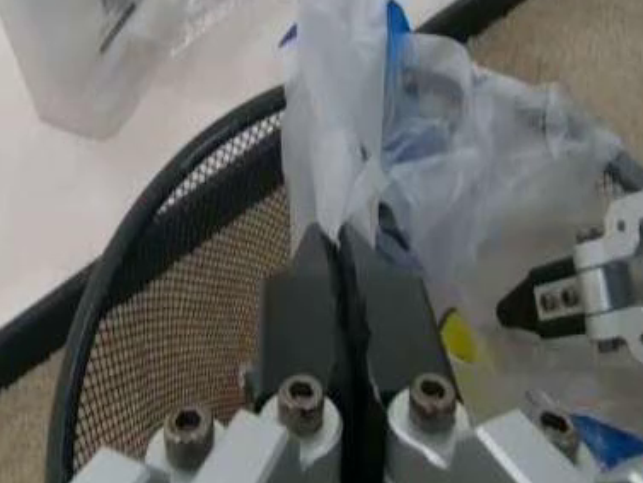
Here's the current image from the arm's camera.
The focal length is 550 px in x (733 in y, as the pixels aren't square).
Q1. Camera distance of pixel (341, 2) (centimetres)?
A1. 17.3 centimetres

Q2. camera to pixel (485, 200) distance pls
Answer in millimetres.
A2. 215 millimetres

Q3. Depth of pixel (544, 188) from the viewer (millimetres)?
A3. 224 millimetres

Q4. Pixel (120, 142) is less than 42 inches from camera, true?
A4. Yes

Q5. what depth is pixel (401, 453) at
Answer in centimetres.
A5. 8.8 centimetres

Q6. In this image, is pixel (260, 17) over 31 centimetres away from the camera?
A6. Yes

